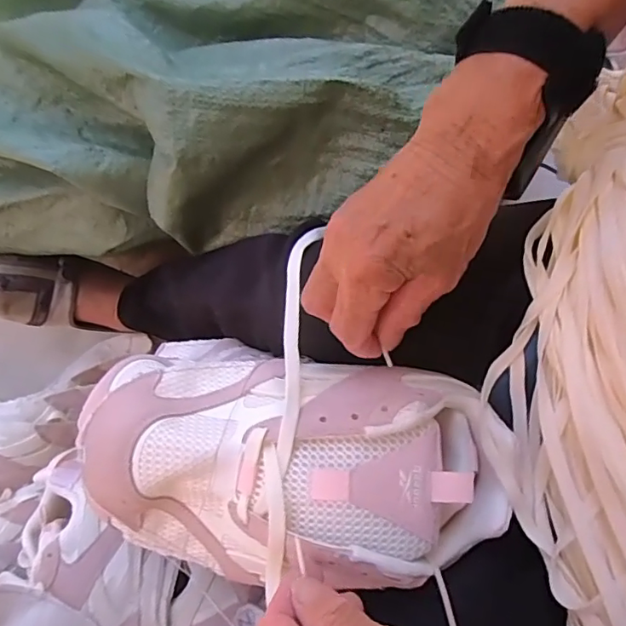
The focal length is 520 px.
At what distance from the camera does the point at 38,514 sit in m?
0.50

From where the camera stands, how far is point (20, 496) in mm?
562

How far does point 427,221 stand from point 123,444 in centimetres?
18.9

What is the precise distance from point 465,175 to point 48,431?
0.53 metres

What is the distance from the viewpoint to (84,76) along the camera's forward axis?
0.44 meters

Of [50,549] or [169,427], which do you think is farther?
[50,549]

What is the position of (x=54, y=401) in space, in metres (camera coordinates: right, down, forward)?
(-0.285, 0.098, 0.578)

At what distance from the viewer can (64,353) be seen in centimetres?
73.1

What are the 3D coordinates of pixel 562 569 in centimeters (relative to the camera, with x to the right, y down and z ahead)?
(13.3, 13.7, 27.5)

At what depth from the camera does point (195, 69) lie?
498 millimetres

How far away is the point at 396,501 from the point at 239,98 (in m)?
0.33

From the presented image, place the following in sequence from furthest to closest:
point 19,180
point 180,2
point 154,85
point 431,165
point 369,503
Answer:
point 180,2, point 19,180, point 154,85, point 369,503, point 431,165

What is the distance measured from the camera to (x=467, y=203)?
232 millimetres

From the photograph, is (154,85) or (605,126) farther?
(154,85)

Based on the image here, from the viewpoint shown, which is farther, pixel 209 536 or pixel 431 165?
pixel 209 536

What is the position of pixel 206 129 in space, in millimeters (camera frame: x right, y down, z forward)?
(-86, -148, 423)

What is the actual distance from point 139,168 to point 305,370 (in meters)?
0.27

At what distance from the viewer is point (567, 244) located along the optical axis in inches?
11.32

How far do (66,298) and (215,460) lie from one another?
397 millimetres

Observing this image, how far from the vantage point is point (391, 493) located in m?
0.27

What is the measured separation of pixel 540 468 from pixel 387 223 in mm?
182

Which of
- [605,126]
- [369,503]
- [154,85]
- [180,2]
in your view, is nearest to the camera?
[369,503]

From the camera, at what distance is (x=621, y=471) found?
0.26 meters
